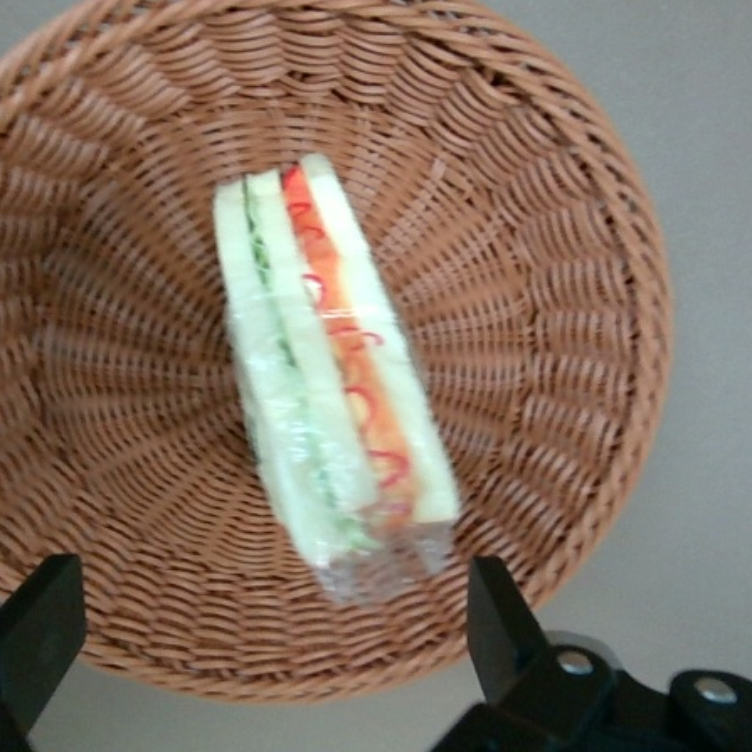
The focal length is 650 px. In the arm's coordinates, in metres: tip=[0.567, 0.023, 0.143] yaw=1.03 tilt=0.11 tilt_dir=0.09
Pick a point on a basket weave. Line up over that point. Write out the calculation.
Basket weave: at (61, 382)
Where the gripper would land: (280, 514)
Error right in the picture ≈ -0.093 m
Error up in the picture ≈ 0.012 m
Picture right, in the arm's axes = (cos(yaw), sin(yaw)) = (cos(1.03), sin(1.03)) = (0.515, 0.857)
Picture up, in the arm's axes = (-sin(yaw), cos(yaw)) = (-0.857, 0.515)
Move = error right × picture right + error up × picture up = -0.093 × (0.515, 0.857) + 0.012 × (-0.857, 0.515) = (-0.058, -0.074) m
Goal = tip + move = (0.567, 0.023) + (-0.058, -0.074) = (0.509, -0.051) m
Distance to move = √((-0.058)² + (-0.074)²) = 0.094 m
Lined up before the move (within 0.02 m)? 0.094 ≥ 0.02, so no
